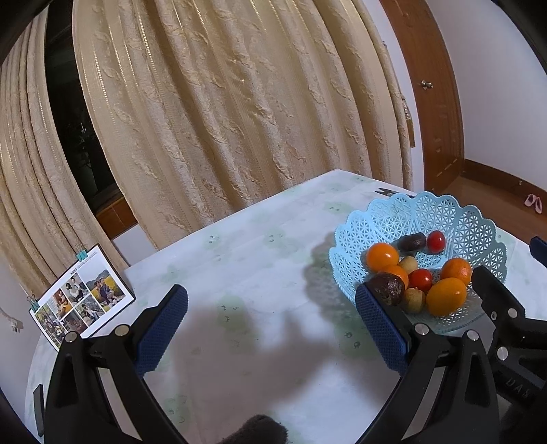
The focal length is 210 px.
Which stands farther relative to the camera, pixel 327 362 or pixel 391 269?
pixel 391 269

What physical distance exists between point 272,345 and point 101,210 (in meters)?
0.781

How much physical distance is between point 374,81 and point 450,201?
0.734 metres

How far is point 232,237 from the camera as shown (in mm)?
437

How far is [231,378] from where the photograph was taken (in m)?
0.181

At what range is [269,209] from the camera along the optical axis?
0.484 metres

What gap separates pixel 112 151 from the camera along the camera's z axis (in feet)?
1.546

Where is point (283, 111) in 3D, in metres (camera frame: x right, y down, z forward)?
(0.044, -0.424, 0.699)

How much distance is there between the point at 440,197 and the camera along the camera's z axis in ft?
0.731

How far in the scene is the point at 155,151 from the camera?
0.544m

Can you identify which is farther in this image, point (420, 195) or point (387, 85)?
point (387, 85)

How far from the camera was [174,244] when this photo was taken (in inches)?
17.90

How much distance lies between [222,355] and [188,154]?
61.7 cm

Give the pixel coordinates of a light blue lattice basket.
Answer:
(471, 222)

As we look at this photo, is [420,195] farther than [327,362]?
Yes

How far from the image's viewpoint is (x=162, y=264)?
431mm

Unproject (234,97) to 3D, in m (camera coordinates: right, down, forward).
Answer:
(-0.125, -0.424, 0.598)

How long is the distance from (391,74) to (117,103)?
1.063 m

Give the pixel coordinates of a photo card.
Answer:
(81, 295)
